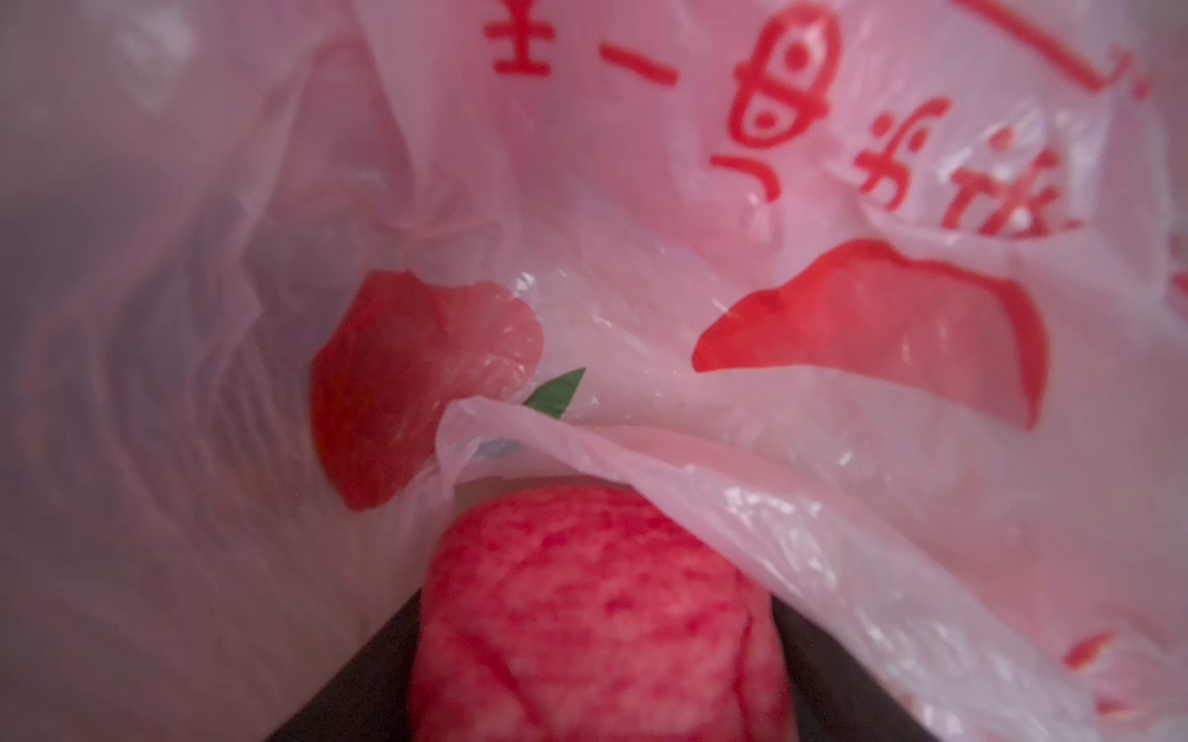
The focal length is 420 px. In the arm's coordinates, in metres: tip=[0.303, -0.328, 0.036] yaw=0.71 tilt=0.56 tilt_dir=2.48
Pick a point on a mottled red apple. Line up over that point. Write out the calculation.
Mottled red apple: at (598, 616)
Where the gripper would land: (596, 601)
Offset right in the picture ≈ 0.004 m
Offset up in the picture ≈ 0.012 m (measured parallel to the ground, though from here the point appears below the landing spot)
Picture right, in the arm's axes = (cos(yaw), sin(yaw)) = (cos(0.71), sin(0.71)) = (0.758, 0.652)
Picture up, in the arm's axes = (-sin(yaw), cos(yaw)) = (-0.652, 0.758)
Move = offset right × picture right + offset up × picture up = 0.004 × (0.758, 0.652) + 0.012 × (-0.652, 0.758) = (-0.005, 0.012) m
Goal = tip + move = (0.303, -0.328) + (-0.005, 0.012) = (0.298, -0.316) m
Distance to move = √((-0.005)² + 0.012²) = 0.013 m
Lined up to begin with (within 0.02 m)? 0.013 < 0.02, so yes
